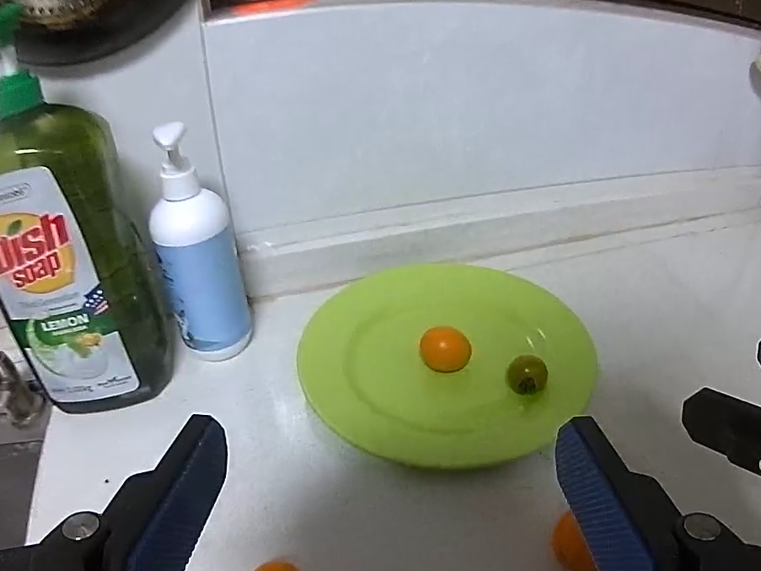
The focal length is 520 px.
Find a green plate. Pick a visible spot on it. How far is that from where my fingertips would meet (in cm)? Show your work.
Where the fingertips would meet: at (389, 420), depth ~ 13.1 cm
Green plate: at (366, 381), depth ~ 37.4 cm
Ahead = object depth - fingertip depth = 37.4 - 13.1 = 24.3 cm
Right of the fingertips ~ -1.8 cm
Down from the fingertips ~ 3.5 cm
Straight-line distance = sqrt(ahead**2 + right**2 + down**2) = sqrt(24.3**2 + (-1.8)**2 + 3.5**2) = 24.6 cm
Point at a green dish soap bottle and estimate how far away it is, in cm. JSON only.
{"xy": [61, 255], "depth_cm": 27.7}
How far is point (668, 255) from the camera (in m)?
0.521
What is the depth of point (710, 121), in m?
0.536
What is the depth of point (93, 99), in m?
0.343
